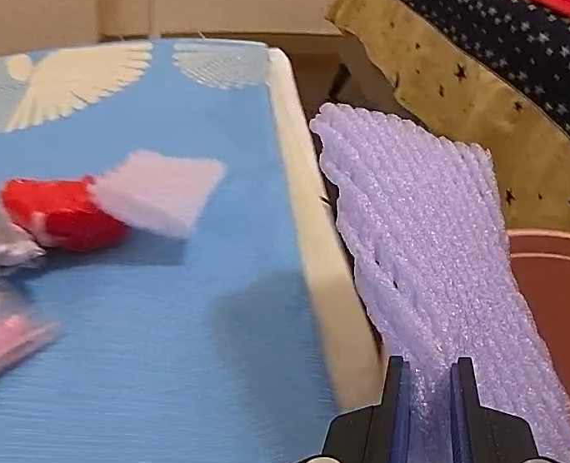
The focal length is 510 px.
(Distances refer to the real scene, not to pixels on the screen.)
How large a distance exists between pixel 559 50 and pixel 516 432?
431 millimetres

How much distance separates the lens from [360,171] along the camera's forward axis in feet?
0.591

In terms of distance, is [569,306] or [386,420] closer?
[386,420]

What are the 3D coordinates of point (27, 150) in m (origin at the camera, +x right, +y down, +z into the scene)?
(-0.210, -0.063, 0.371)

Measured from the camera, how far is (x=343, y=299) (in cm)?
24.5

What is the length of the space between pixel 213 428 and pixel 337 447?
11.3cm

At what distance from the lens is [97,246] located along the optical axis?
0.883 feet

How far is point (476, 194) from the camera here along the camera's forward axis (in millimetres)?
184

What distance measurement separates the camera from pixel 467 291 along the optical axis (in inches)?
5.93

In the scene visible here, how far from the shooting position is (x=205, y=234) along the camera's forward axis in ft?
0.935

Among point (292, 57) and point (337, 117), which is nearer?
point (337, 117)

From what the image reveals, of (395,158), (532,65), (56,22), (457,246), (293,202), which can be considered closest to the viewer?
(457,246)

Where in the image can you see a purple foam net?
(432, 276)

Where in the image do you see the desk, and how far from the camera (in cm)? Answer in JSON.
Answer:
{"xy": [39, 450], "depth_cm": 17.6}

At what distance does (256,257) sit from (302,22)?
1.449 metres

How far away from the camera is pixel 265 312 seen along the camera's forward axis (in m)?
0.234

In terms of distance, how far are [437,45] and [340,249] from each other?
0.501 metres

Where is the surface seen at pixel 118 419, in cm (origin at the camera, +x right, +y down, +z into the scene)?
(-7.1, 7.2, 19.0)

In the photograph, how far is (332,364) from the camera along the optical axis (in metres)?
0.210
